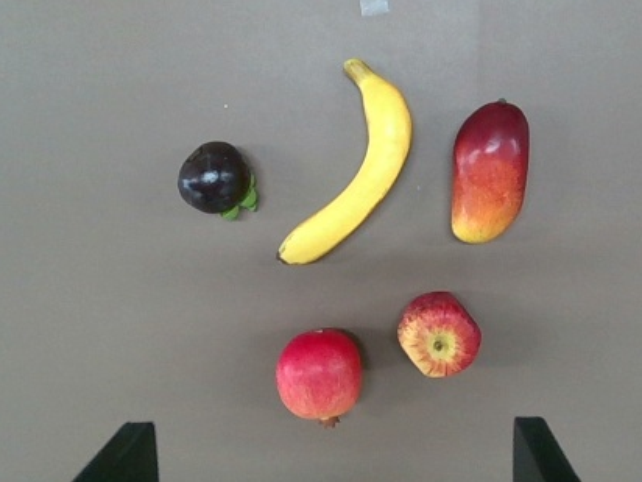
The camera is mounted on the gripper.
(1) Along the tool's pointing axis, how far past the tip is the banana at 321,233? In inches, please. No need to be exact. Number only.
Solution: 14
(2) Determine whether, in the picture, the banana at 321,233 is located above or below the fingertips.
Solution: above
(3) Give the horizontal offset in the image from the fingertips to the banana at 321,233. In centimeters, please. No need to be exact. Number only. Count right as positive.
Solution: -4
